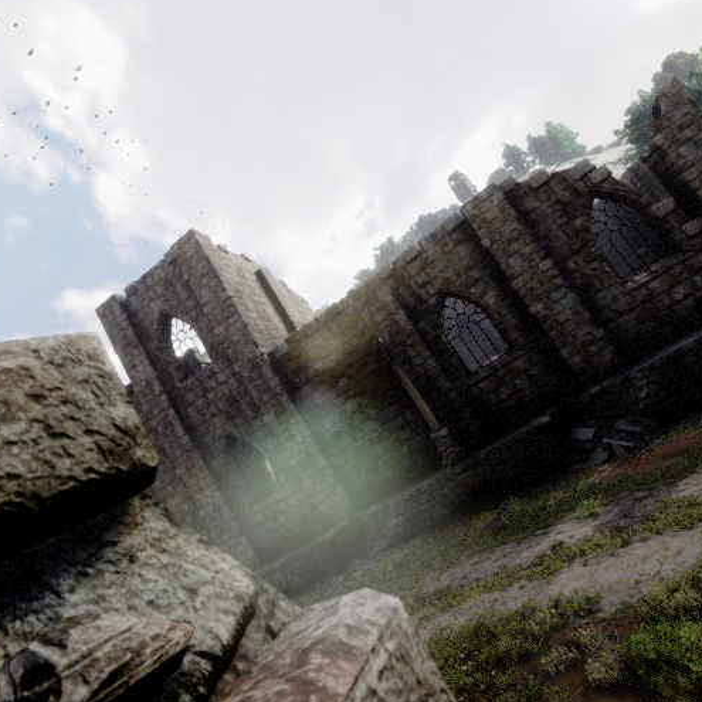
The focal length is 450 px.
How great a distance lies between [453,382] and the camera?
1593 cm

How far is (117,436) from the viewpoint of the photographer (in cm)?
114

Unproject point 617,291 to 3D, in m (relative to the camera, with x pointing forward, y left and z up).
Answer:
(14.70, -8.15, 1.77)

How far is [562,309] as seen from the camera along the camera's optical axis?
14770 millimetres

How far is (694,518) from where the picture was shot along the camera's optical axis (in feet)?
24.7

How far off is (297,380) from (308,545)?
236 inches

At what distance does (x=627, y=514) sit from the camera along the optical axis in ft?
28.8

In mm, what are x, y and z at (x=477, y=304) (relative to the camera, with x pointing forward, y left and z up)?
(15944, -4246, 1536)

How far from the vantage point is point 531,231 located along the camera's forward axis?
50.3 ft

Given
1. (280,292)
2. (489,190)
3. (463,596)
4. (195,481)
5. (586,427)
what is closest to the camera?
(463,596)

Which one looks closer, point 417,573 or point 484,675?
point 484,675

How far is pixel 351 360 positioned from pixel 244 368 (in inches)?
167

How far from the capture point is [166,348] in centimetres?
1912

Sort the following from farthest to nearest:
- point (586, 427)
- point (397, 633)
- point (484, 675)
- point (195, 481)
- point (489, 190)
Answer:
1. point (195, 481)
2. point (489, 190)
3. point (586, 427)
4. point (484, 675)
5. point (397, 633)

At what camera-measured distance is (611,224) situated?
32.2 m

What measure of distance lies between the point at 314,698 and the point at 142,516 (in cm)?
73

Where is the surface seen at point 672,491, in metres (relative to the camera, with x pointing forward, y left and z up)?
(8.70, -5.94, -2.64)

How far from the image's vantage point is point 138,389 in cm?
1878

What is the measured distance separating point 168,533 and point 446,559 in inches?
435

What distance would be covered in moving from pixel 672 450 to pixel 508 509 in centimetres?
386

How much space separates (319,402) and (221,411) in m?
4.24

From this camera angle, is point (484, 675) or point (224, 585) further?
point (484, 675)

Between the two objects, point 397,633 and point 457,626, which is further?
point 457,626
